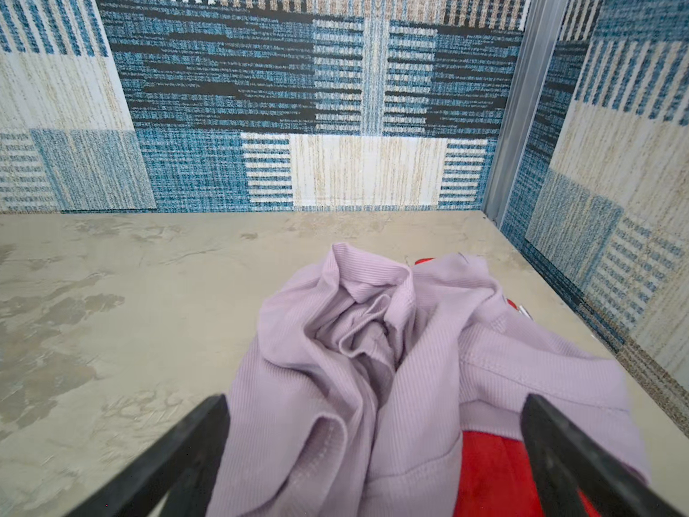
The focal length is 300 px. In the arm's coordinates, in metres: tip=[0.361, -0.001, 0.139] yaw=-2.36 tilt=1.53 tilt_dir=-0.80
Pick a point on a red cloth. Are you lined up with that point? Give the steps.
Red cloth: at (491, 472)
Going straight down, the gripper lands at: (364, 486)
Offset right in the picture ≈ 0.059 m
Offset up in the picture ≈ 0.014 m
Picture right, in the arm's axes = (cos(yaw), sin(yaw)) = (cos(-2.36), sin(-2.36)) = (-0.710, -0.704)
Picture up, in the arm's axes = (-sin(yaw), cos(yaw)) = (0.704, -0.710)
Move = offset right × picture right + offset up × picture up = 0.059 × (-0.710, -0.704) + 0.014 × (0.704, -0.710) = (-0.032, -0.051) m
Goal = tip + move = (0.361, -0.001) + (-0.032, -0.051) = (0.329, -0.052) m
Distance to move = √((-0.032)² + (-0.051)²) = 0.060 m
Lined up (within 0.02 m)? 0.060 ≥ 0.02, so no
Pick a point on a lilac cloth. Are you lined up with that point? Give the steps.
Lilac cloth: at (368, 351)
Going straight down, the gripper lands at: (364, 486)
Offset right in the picture ≈ 0.001 m
Offset up in the picture ≈ 0.054 m
Picture right, in the arm's axes = (cos(yaw), sin(yaw)) = (cos(-2.36), sin(-2.36)) = (-0.710, -0.704)
Picture up, in the arm's axes = (-sin(yaw), cos(yaw)) = (0.704, -0.710)
Move = offset right × picture right + offset up × picture up = 0.001 × (-0.710, -0.704) + 0.054 × (0.704, -0.710) = (0.037, -0.039) m
Goal = tip + move = (0.361, -0.001) + (0.037, -0.039) = (0.398, -0.040) m
Distance to move = √(0.037² + (-0.039)²) = 0.054 m
Lined up (within 0.02 m)? 0.054 ≥ 0.02, so no
